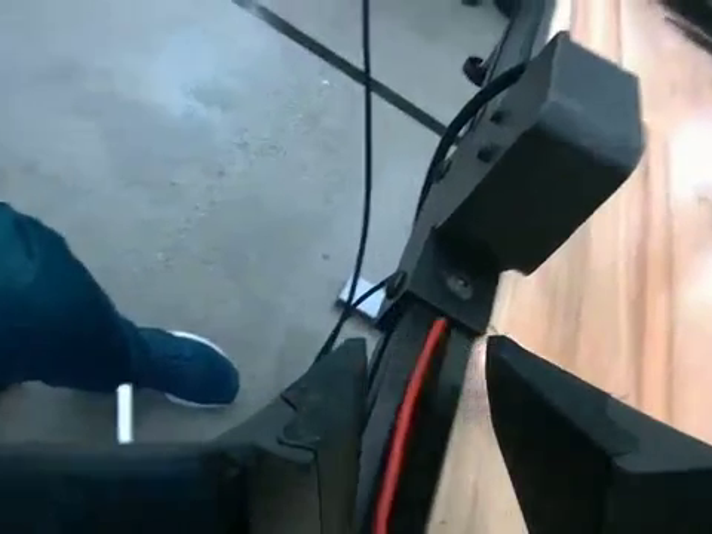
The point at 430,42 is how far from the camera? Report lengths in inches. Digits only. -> 64.4
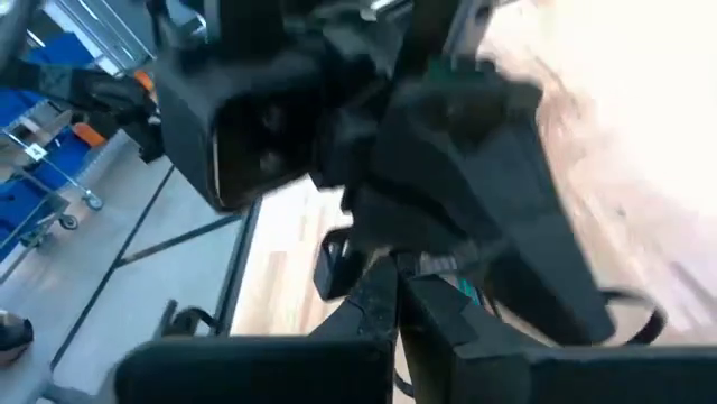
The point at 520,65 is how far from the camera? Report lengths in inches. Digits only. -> 11.7
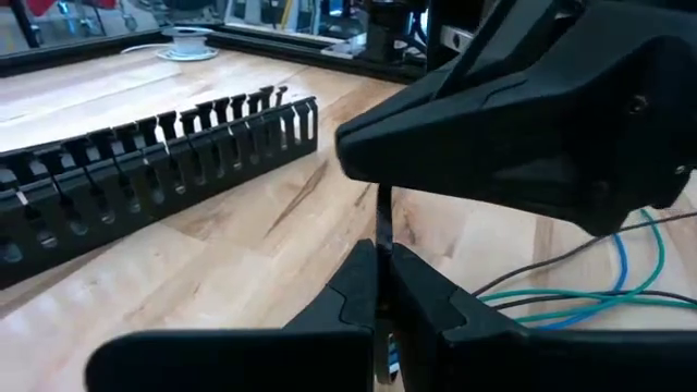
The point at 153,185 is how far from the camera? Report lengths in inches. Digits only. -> 8.4
